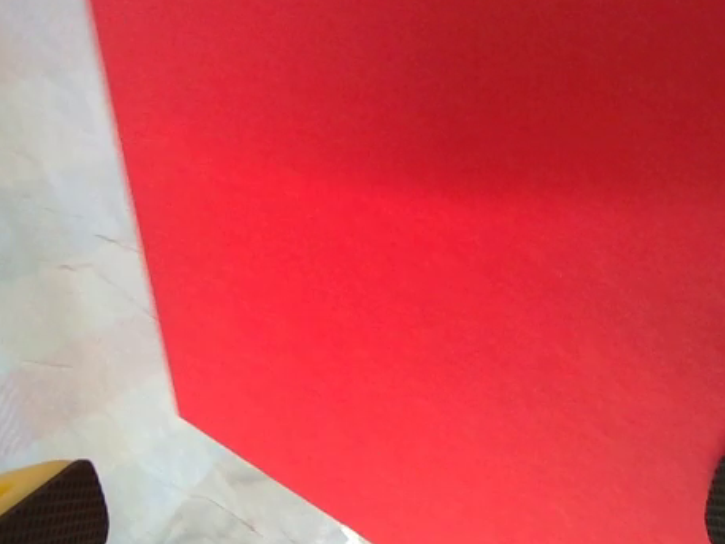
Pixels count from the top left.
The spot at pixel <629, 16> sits 7 cm from the camera.
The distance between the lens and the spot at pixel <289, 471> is 18 cm.
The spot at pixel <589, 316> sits 10 cm from the camera.
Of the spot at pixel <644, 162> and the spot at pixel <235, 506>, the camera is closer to the spot at pixel <644, 162>.
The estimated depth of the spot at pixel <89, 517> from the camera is 9 cm.
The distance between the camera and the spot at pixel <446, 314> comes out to 12 cm.
